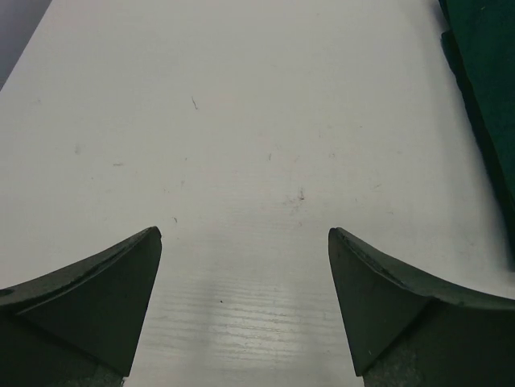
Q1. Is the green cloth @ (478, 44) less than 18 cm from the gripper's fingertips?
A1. nope

